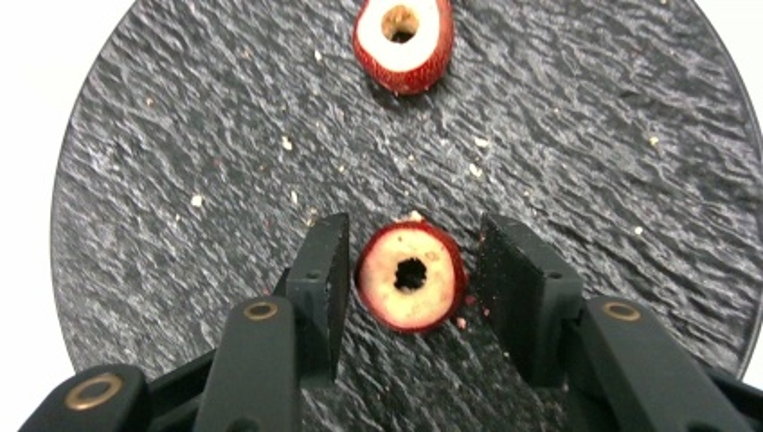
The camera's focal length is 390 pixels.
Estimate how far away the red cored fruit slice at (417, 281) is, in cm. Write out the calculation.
Physical size ~ 2.9 cm
Edge pixels: (372, 237), (450, 314)
Apparent size = sqrt((450 - 372)**2 + (314 - 237)**2) = 110 px
Distance = focal length * physical size / apparent size = 390 * 2.9 / 110 = 10.3 cm
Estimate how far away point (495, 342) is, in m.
0.115
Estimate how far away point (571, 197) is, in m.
0.113
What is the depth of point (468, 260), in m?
0.117
